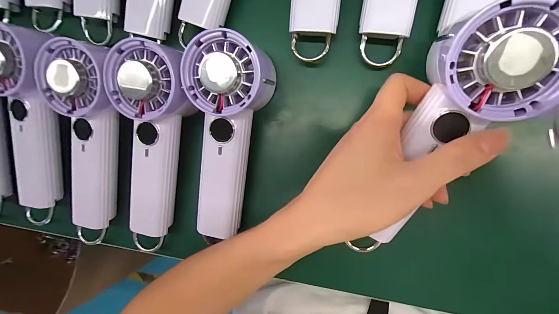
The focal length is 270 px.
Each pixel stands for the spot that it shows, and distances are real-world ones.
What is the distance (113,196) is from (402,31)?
30.9cm

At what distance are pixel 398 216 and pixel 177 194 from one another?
0.670 feet

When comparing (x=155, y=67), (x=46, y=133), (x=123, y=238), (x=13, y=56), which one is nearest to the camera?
(x=155, y=67)

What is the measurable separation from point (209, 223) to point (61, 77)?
0.554ft

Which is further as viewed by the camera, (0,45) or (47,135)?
(47,135)

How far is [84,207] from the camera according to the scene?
27.4cm

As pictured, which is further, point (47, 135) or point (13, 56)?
point (47, 135)

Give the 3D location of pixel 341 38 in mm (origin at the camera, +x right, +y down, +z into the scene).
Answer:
(58, -111, 249)

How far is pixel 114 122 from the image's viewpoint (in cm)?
25.2

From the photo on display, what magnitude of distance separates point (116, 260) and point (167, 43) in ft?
2.345

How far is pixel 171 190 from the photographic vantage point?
0.836 feet

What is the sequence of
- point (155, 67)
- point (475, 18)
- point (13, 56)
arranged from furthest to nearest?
point (13, 56), point (155, 67), point (475, 18)

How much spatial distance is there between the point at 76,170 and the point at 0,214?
12.3cm

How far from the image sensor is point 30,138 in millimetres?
267

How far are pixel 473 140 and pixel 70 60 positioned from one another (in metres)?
0.296

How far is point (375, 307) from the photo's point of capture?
0.314 m

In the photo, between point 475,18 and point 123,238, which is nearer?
point 475,18

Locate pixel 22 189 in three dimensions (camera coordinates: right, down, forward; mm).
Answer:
(-260, 33, 270)

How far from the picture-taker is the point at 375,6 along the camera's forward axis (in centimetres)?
21.2

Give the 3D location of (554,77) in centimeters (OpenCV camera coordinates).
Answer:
(14.2, -4.1, 13.8)

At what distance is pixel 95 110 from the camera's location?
0.228 m

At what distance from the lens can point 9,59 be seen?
0.232 meters

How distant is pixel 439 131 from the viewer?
170 mm
